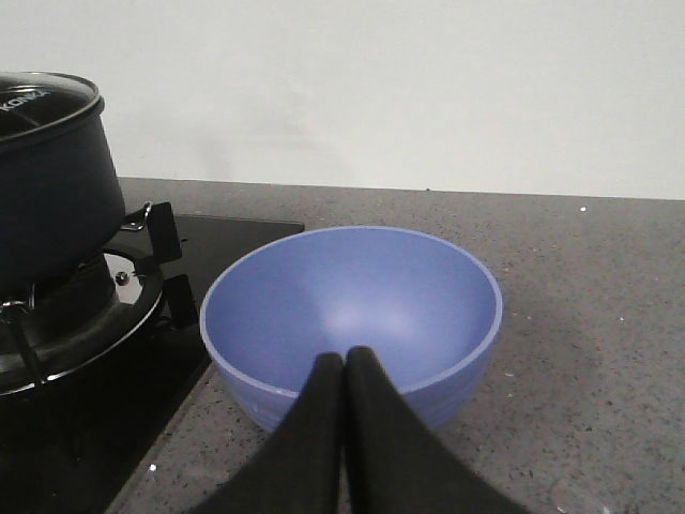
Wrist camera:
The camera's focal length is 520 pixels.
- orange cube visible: NO
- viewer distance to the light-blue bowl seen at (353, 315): 336 millimetres
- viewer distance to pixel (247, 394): 219 millimetres
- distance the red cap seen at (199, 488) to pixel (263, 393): Red cap not found
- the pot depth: 292 millimetres
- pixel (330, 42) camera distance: 506 millimetres
